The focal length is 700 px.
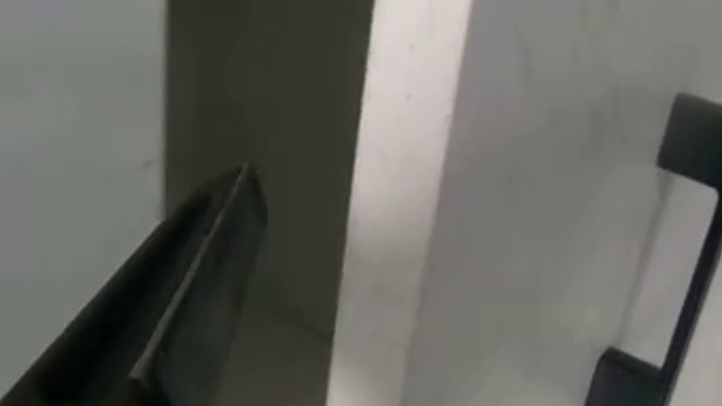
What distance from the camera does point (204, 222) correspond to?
112 millimetres

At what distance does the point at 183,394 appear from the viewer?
0.308 feet

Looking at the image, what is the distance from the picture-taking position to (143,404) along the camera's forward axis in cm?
8.5

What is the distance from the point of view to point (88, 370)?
0.09 m

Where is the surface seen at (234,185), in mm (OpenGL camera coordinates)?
(-21, 3, -121)

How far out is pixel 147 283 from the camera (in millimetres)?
99

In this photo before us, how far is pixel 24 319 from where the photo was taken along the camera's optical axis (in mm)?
145

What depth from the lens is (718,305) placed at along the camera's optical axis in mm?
572

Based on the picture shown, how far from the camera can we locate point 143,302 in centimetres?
9.7

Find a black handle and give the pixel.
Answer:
(674, 264)

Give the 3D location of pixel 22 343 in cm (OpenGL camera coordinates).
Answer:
(-6.5, -2.7, -14.5)
